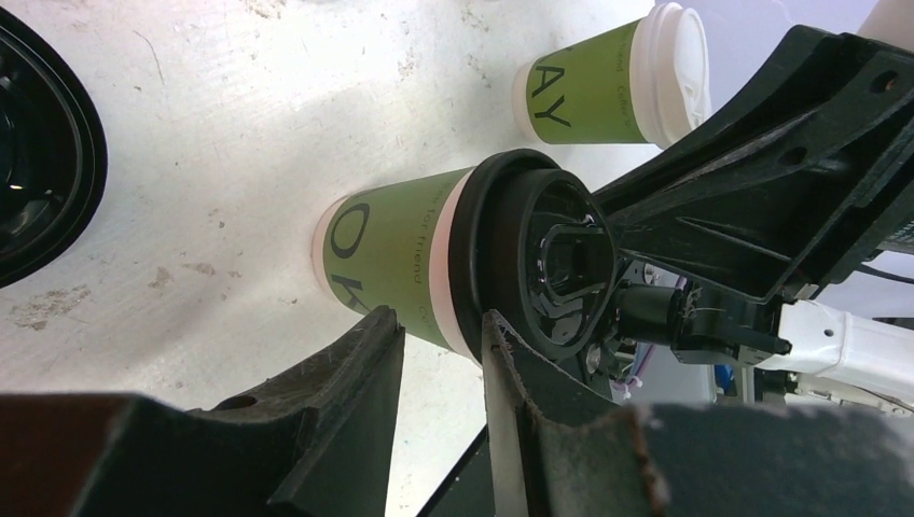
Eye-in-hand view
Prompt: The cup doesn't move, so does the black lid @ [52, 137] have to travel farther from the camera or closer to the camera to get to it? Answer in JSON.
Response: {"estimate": "farther"}

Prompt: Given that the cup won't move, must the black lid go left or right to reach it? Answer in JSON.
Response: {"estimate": "right"}

